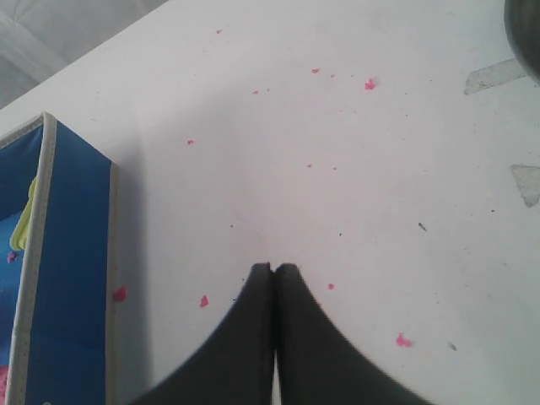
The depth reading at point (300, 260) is 12.3 inches.
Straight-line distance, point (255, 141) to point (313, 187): 3.4 inches.
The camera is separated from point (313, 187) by 13.5 inches.
